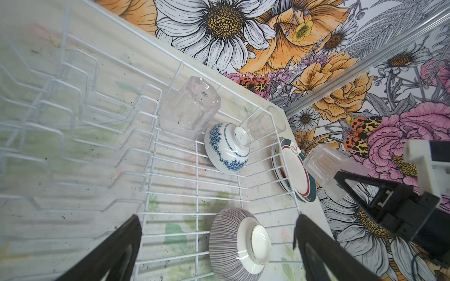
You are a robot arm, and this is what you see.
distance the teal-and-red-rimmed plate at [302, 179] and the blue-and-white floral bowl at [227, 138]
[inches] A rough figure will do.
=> 15 inches
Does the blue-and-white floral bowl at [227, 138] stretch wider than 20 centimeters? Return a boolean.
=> False
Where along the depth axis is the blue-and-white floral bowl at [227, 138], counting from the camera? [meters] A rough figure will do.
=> 0.31 meters
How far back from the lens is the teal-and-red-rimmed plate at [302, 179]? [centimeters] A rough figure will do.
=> 54 centimeters
